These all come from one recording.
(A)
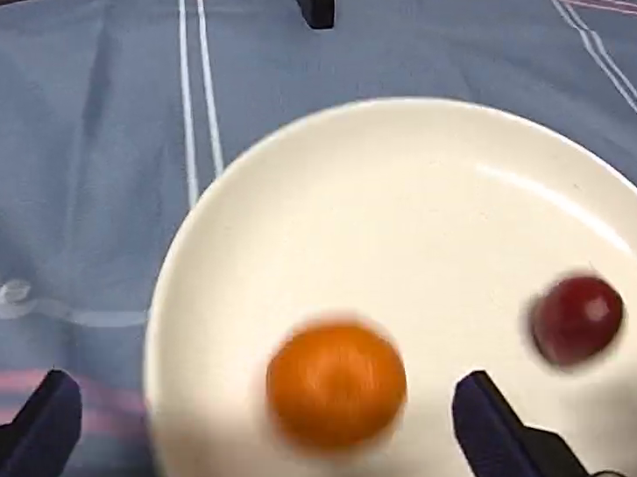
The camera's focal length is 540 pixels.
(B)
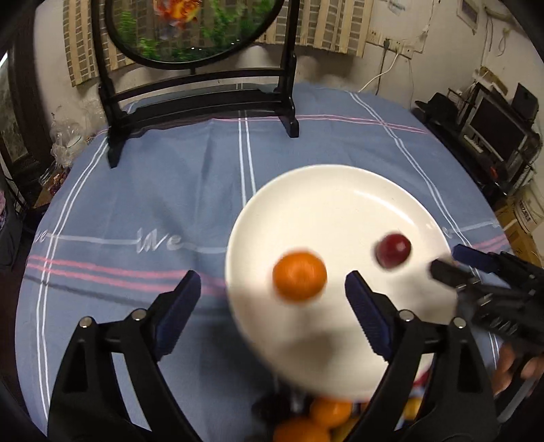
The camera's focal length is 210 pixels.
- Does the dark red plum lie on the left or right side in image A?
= right
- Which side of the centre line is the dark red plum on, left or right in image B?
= right
